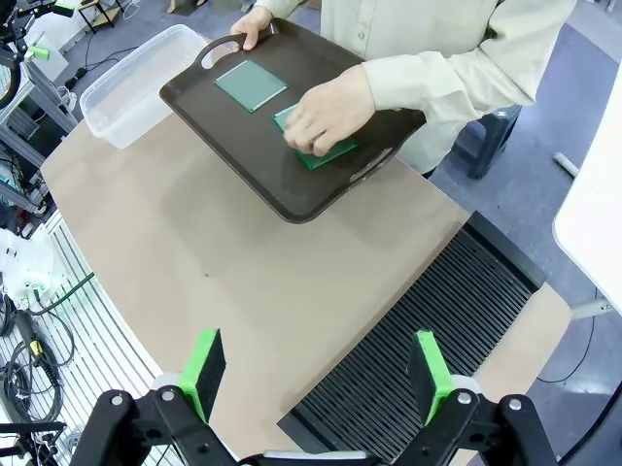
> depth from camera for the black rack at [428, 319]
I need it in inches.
roughly 21.2 inches
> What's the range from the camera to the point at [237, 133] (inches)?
roughly 21.2 inches
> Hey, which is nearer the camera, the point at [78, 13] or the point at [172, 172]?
the point at [172, 172]
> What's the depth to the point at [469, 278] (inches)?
roughly 21.7 inches
